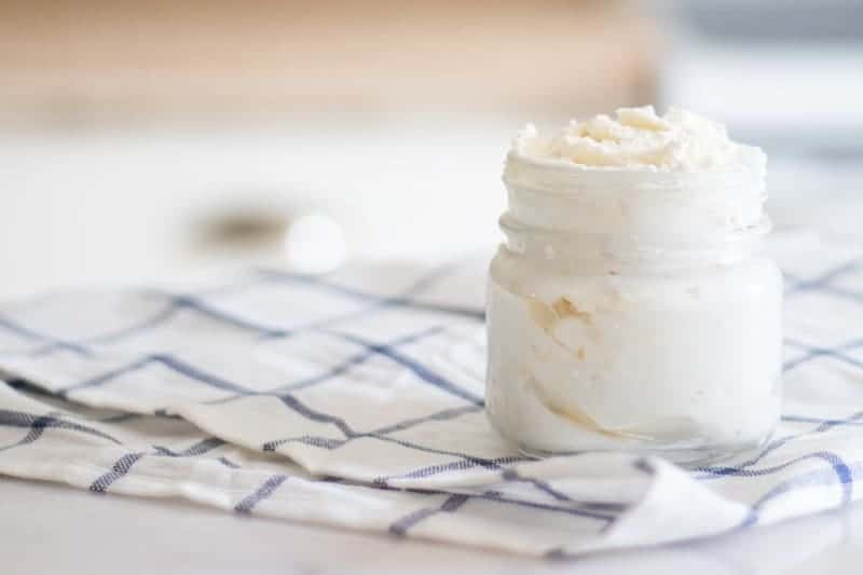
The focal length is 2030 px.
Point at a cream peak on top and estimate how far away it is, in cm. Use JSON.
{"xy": [639, 142], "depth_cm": 46.9}
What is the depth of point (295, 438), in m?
0.493
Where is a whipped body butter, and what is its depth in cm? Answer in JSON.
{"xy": [634, 291], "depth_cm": 46.1}
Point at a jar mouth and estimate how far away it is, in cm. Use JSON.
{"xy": [626, 175], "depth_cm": 45.6}
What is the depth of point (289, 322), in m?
0.619
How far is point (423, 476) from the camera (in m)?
0.461
